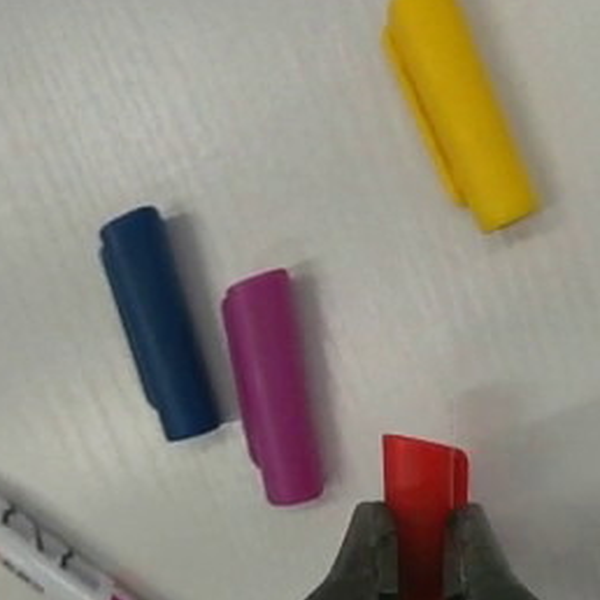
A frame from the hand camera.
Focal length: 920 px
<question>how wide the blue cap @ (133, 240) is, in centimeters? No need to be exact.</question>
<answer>A grasp on the blue cap @ (133, 240) requires a jaw opening of about 1 centimeter.</answer>
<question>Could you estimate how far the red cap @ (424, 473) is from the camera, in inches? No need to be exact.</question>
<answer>The red cap @ (424, 473) lies at roughly 6 inches from the camera.</answer>
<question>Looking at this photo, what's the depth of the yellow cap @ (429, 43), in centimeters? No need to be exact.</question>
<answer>The yellow cap @ (429, 43) lies at roughly 15 centimeters from the camera.</answer>
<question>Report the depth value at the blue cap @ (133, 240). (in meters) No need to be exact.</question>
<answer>The blue cap @ (133, 240) has a depth from the camera of 0.16 meters.</answer>
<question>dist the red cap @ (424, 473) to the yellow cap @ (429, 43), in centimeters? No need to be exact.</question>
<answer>The 3D distance between the red cap @ (424, 473) and the yellow cap @ (429, 43) comes to 7 centimeters.</answer>
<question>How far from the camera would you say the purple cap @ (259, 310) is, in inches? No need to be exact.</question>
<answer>From the lens, the purple cap @ (259, 310) is about 6 inches away.</answer>
